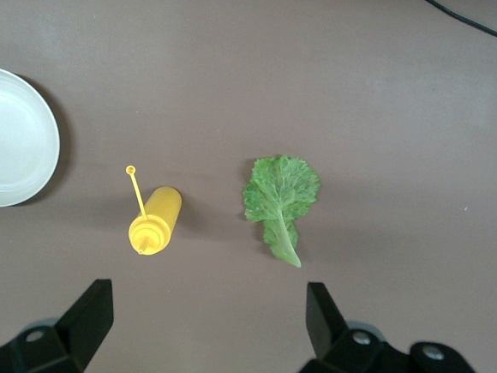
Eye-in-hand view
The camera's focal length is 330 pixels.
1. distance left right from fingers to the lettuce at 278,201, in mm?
81 millimetres to the right, approximately.
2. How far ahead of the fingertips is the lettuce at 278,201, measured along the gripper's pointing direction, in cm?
Still 33.6 centimetres.
